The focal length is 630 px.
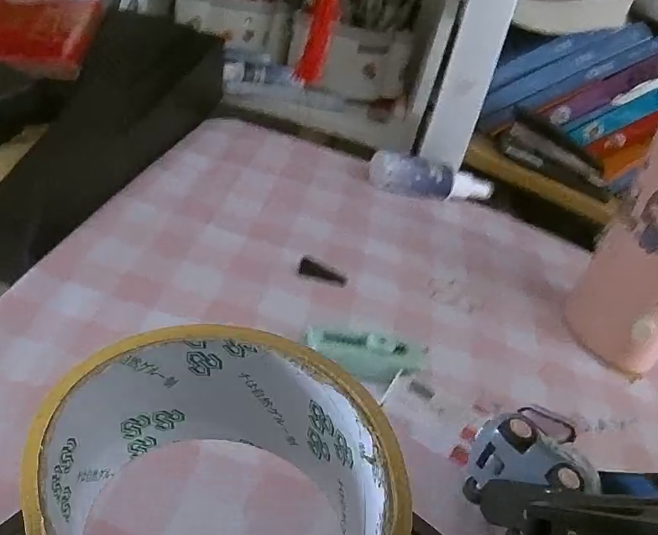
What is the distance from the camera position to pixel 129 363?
13.5 centimetres

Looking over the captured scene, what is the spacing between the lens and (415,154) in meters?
0.598

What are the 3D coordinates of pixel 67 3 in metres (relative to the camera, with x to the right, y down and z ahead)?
(-0.250, -0.278, 0.559)

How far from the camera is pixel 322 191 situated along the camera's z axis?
50.6 cm

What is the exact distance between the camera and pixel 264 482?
25.2 cm

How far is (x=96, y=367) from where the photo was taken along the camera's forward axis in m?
0.128

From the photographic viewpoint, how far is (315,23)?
1.752 ft

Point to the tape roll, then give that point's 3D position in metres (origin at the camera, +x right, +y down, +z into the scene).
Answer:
(215, 495), at (-0.045, 0.092, 0.239)

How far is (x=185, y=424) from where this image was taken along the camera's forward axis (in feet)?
0.497

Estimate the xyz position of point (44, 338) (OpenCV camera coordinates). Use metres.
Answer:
(-0.139, 0.033, 0.283)

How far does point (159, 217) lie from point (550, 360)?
0.277 meters

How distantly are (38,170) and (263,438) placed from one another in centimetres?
30.2

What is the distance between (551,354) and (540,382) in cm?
4.0

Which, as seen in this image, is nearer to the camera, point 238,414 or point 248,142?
point 238,414

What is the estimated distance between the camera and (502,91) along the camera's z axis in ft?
2.027

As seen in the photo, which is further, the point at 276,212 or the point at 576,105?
the point at 576,105

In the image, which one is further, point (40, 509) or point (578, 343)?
point (578, 343)

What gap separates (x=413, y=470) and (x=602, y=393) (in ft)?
0.593
